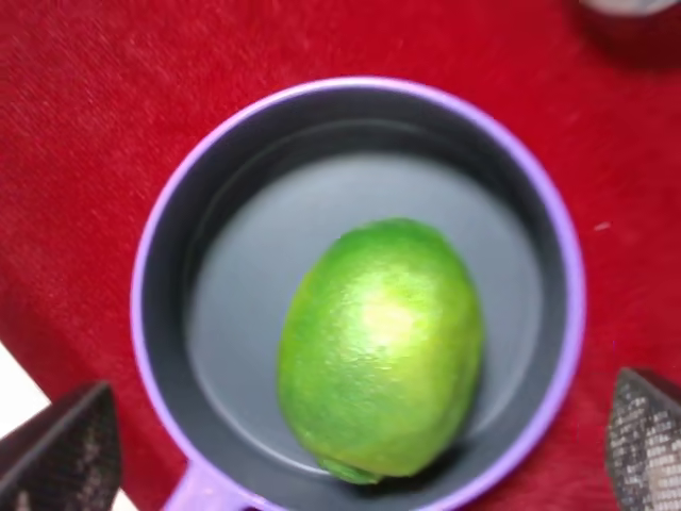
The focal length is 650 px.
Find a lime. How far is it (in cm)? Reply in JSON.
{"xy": [378, 345], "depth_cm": 18.5}
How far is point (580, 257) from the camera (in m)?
0.237
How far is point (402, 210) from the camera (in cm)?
24.3
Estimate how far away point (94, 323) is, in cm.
25.7
